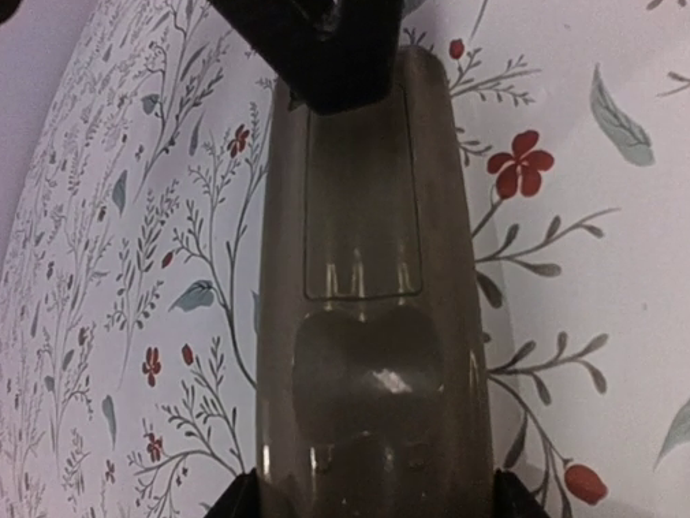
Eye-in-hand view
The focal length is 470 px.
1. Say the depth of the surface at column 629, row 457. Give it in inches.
3.1
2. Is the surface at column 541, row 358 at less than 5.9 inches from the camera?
Yes.
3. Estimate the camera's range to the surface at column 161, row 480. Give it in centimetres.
17.1
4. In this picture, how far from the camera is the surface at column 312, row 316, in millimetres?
91
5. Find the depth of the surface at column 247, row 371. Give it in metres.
0.153
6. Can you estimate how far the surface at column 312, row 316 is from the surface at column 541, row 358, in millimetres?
52
